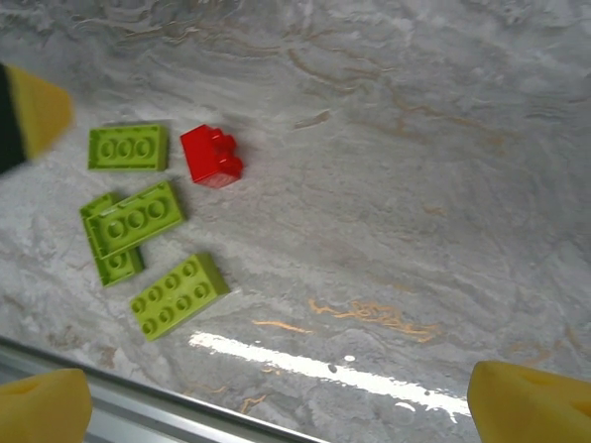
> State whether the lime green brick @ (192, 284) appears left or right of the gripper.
left
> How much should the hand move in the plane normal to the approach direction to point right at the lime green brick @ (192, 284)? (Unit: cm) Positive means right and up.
-5.3, -6.1
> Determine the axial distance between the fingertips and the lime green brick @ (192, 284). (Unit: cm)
14.3
